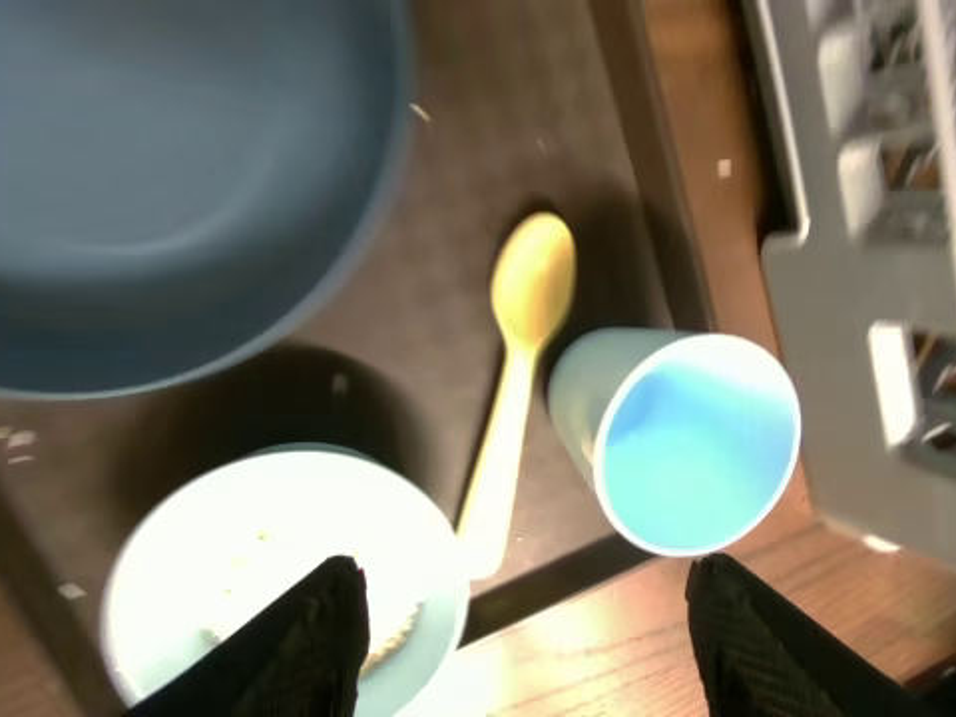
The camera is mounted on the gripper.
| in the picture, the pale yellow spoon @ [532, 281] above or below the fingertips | above |
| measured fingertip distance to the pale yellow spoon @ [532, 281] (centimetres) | 18 |
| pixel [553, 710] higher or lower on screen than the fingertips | lower |
